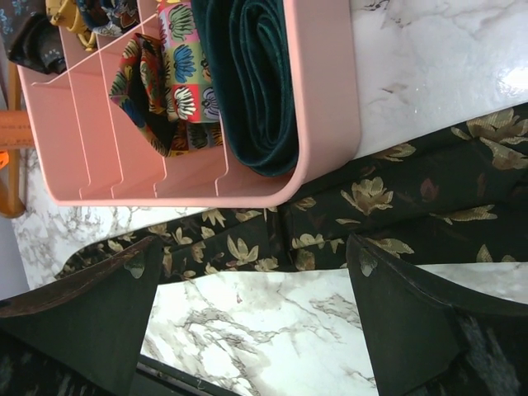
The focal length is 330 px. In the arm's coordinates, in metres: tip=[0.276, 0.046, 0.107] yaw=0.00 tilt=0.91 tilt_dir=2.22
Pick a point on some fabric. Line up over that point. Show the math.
Fabric: pixel (241, 32)
Where the gripper would land: (333, 210)
Offset right in the image ~ -0.028 m
Offset up in the image ~ 0.101 m
Image right, in the arm's axes = (cos(yaw), sin(yaw)) = (cos(0.00), sin(0.00)) = (1.000, 0.000)
Image up, in the arm's axes = (-sin(yaw), cos(yaw)) = (0.000, 1.000)
Move = offset right * image right + offset up * image up = -0.028 * (1.000, 0.000) + 0.101 * (0.000, 1.000) = (-0.028, 0.101) m
Target = tip + move = (0.276, 0.046) + (-0.028, 0.101) = (0.248, 0.147) m
Distance to move = sqrt((-0.028)**2 + 0.101**2) = 0.105 m
Already lined up (within 0.02 m)? 0.105 >= 0.02, so no
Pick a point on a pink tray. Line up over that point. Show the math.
Pink tray: pixel (97, 161)
Where the gripper would land: (333, 210)
Offset right in the image ~ -0.234 m
Offset up in the image ~ 0.026 m
Image right, in the arm's axes = (cos(yaw), sin(yaw)) = (cos(0.00), sin(0.00)) = (1.000, 0.000)
Image up, in the arm's axes = (-sin(yaw), cos(yaw)) = (0.000, 1.000)
Move = offset right * image right + offset up * image up = -0.234 * (1.000, 0.000) + 0.026 * (0.000, 1.000) = (-0.234, 0.026) m
Target = tip + move = (0.276, 0.046) + (-0.234, 0.026) = (0.042, 0.072) m
Distance to move = sqrt((-0.234)**2 + 0.026**2) = 0.235 m
Already lined up (within 0.02 m)? 0.235 >= 0.02, so no
